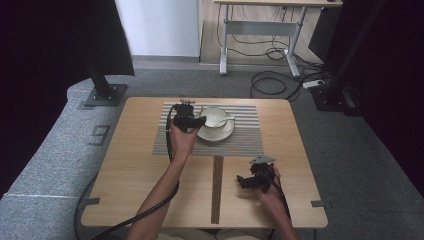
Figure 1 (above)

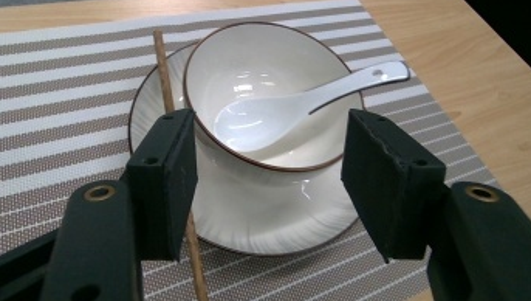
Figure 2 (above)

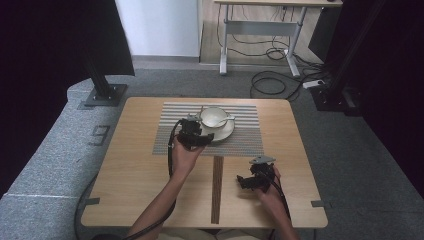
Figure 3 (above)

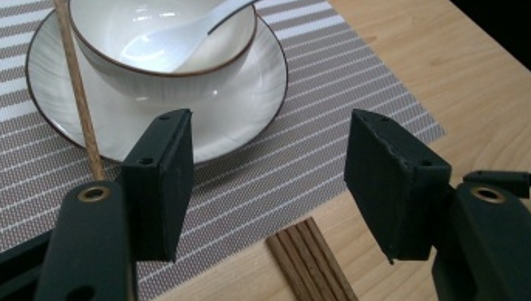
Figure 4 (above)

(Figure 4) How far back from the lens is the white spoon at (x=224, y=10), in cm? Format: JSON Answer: {"value_cm": 22.3}
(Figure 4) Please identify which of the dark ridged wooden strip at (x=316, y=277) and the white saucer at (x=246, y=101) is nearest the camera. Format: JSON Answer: {"value": "dark ridged wooden strip"}
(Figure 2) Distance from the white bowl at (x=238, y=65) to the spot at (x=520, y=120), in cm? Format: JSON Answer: {"value_cm": 31.3}
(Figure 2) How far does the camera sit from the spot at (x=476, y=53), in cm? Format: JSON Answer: {"value_cm": 40.6}
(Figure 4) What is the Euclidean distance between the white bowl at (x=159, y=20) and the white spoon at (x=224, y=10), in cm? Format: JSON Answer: {"value_cm": 5.4}
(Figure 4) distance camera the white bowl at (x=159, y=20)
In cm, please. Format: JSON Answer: {"value_cm": 24.3}
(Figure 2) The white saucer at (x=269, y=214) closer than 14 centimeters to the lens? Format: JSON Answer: {"value": false}
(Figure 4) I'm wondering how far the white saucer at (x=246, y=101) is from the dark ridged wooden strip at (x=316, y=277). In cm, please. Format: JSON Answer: {"value_cm": 13.4}
